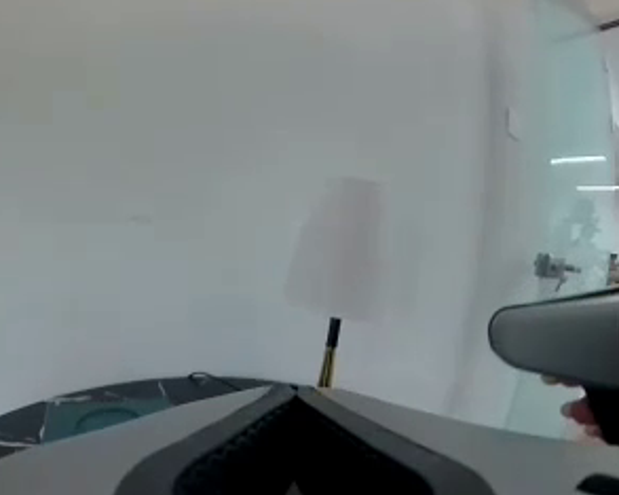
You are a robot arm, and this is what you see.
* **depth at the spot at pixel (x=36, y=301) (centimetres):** 46.4
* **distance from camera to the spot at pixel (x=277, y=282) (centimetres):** 65.2
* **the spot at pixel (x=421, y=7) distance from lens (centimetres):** 70.9
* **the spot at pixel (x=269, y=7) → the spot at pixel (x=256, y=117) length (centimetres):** 24.6
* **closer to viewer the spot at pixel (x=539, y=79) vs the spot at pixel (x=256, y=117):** spot at pixel (x=256, y=117)
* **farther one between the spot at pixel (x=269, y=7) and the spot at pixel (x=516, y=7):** spot at pixel (x=516, y=7)
